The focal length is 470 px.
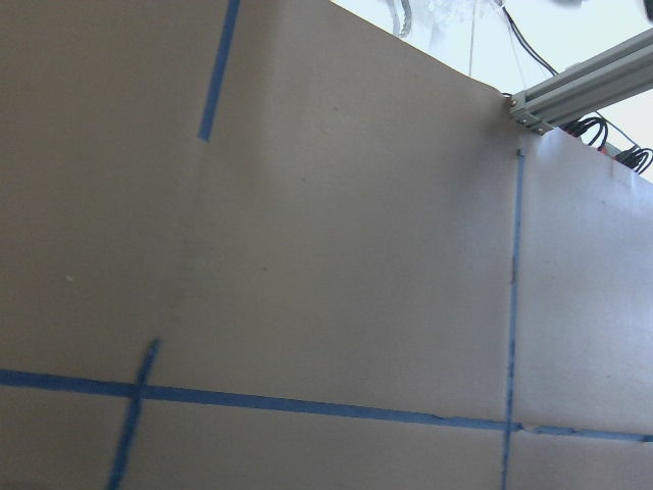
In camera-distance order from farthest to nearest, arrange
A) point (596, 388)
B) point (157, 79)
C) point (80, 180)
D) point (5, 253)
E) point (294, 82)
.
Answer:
point (596, 388), point (294, 82), point (157, 79), point (80, 180), point (5, 253)

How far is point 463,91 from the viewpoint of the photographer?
1.894 feet

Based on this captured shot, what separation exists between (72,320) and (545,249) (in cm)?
54.2

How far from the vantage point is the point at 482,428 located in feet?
1.682

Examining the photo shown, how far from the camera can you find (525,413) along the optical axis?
1.809 ft

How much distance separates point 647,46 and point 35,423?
62.9cm

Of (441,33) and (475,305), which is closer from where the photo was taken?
(475,305)

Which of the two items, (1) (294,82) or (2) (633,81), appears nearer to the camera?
(1) (294,82)

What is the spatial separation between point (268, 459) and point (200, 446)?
6.0 cm

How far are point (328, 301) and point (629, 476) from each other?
522mm

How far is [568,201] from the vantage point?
65.6 centimetres

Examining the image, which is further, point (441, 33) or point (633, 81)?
point (441, 33)

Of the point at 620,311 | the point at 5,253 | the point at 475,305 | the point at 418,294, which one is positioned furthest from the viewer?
the point at 620,311

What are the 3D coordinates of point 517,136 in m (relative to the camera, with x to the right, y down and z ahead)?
(0.248, -0.145, 0.618)

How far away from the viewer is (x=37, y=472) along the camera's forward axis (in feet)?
1.010

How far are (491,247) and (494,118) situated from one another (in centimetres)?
16.7

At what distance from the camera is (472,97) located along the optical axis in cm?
58.5

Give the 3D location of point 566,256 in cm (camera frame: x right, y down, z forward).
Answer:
(32.1, 1.2, 63.6)

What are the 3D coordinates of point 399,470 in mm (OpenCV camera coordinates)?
(69, 211, 451)

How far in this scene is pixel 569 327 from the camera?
61.7 centimetres

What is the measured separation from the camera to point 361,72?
49.9 centimetres

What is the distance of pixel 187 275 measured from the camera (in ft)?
1.236

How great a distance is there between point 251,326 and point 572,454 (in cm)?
45.3
